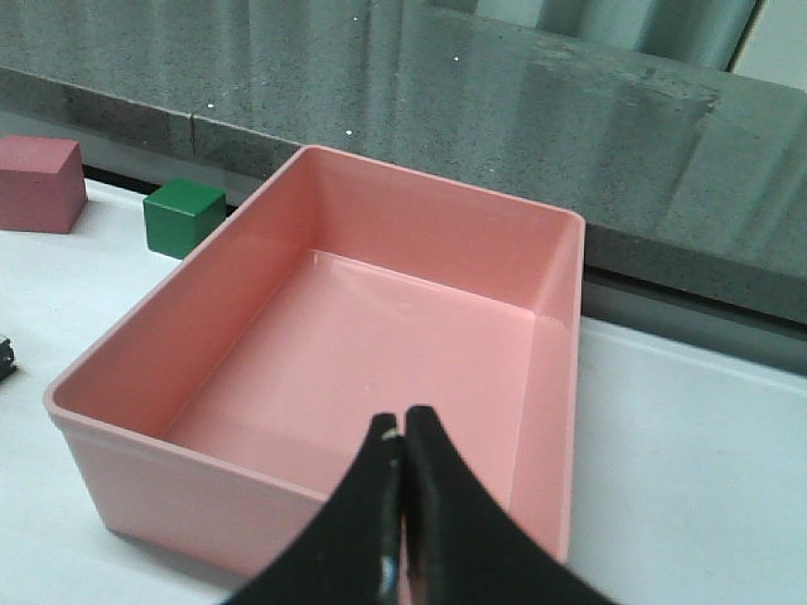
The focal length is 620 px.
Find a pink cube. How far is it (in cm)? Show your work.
Location: (43, 194)
Opposite edges: (42, 138), (42, 231)
Size in pixels = 231 - 138 = 93 px
Real size ≈ 8.1 cm
Depth = focal length · real size / size in pixels = 620 · 8.1 / 93 = 54.0 cm
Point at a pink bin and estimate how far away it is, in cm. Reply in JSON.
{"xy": [368, 286], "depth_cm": 53.6}
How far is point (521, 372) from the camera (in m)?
0.481
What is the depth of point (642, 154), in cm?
65.0
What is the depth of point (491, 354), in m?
0.492
